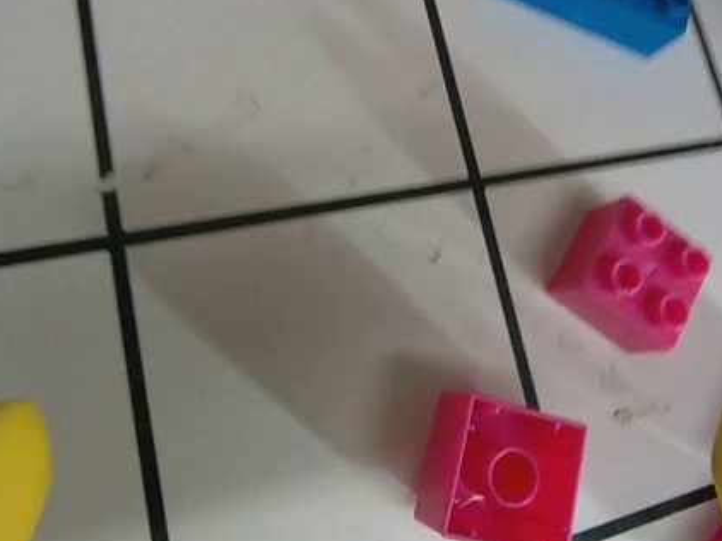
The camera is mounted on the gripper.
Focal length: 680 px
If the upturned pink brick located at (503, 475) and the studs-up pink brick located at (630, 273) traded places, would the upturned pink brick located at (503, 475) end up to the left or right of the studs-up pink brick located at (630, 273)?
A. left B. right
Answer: B
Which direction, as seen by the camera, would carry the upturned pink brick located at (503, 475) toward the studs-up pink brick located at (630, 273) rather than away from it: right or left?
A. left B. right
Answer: B
